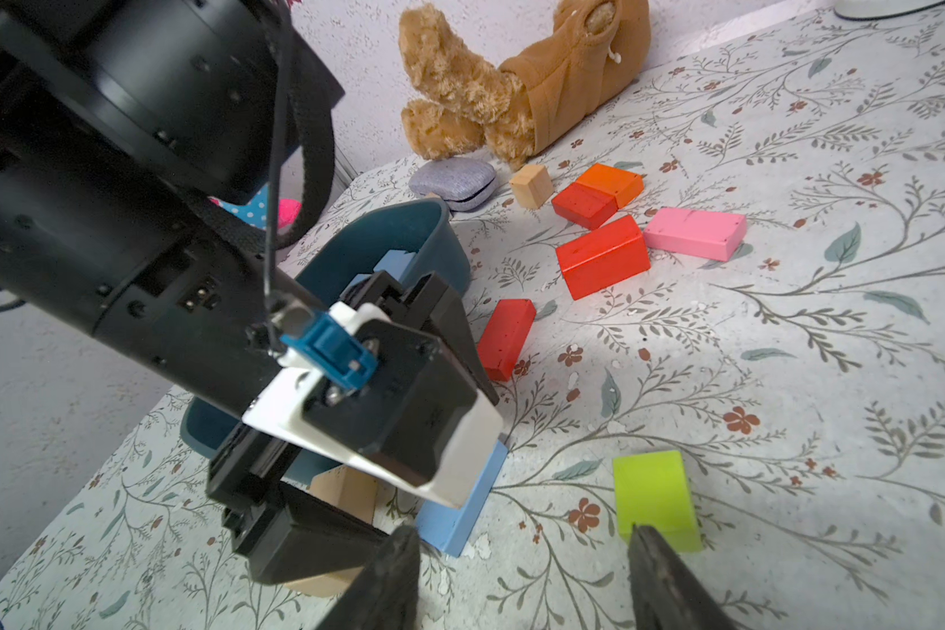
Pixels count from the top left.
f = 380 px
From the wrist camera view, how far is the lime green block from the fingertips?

roughly 3.1 in

